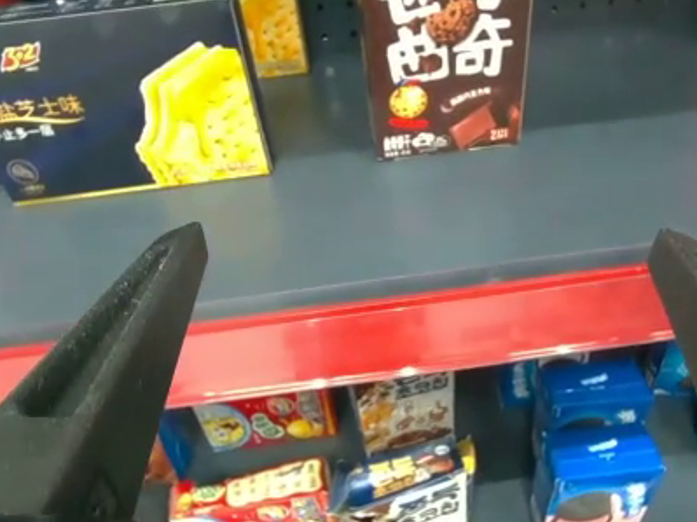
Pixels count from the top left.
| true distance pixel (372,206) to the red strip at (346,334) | 92 millimetres |
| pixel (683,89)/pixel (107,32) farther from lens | Pixel (683,89) |
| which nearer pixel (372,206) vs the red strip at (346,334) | The red strip at (346,334) |
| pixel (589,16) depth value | 479 millimetres |
